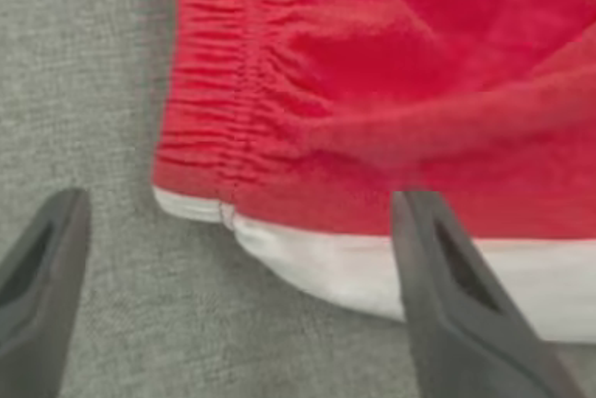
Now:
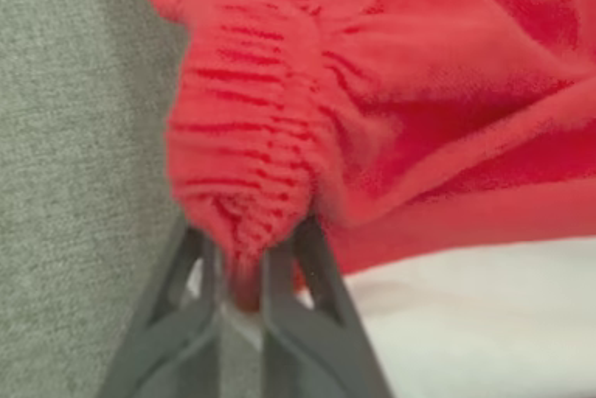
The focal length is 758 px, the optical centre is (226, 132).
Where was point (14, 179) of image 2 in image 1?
[11, 5]
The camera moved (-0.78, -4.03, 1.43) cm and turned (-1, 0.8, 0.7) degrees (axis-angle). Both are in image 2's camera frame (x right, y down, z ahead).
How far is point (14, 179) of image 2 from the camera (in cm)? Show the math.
In image 1: (11, 5)
Lens distortion: small
Corrected for the turn = (11, 5) rotated by (1, -0.8, -0.7) degrees = (-3, -6)
Parallax in y = -6 - 179 = -185 px
Pixels from centre = -6 - 132 = -138 px
Depth = (focal length × move down - pixels from centre × move ahead) / parallax = (758 × (-4.03) - (-138) × 1.43) / (-185) = (-3054.74 - (-197.34)) / (-185) = -2857.4 / (-185) = 15.4 cm
